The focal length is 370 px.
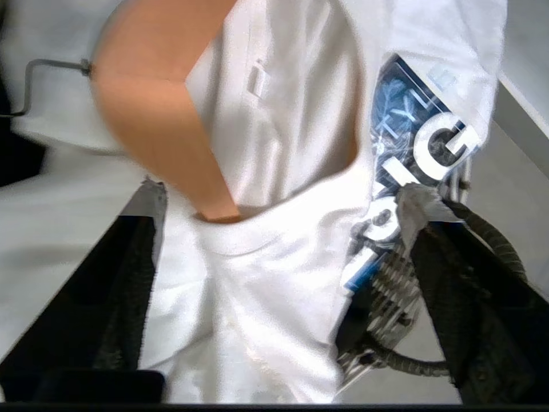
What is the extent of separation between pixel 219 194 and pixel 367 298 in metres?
0.141

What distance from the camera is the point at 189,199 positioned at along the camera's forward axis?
184 millimetres

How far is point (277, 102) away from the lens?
0.194 metres

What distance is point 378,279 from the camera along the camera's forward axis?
26.7cm

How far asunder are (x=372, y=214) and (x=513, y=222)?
766 millimetres

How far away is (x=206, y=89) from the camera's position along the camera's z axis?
0.600ft

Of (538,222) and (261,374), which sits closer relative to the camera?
(261,374)

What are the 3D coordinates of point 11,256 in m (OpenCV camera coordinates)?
(-0.118, 0.022, 0.159)

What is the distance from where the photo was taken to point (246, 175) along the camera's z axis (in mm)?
195

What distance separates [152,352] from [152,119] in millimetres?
134

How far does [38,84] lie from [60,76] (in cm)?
1.0

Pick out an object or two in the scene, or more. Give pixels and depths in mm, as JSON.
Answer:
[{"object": "white garment", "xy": [281, 143], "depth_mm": 199}]

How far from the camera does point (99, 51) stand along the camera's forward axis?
15.5 centimetres

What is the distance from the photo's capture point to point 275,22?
18.3 centimetres

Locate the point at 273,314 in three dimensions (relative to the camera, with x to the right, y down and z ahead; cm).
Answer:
(-0.1, 6.2, 21.1)

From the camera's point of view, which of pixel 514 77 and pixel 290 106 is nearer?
pixel 290 106

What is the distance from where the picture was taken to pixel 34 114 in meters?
0.154

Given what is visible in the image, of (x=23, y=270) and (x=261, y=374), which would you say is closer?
(x=23, y=270)
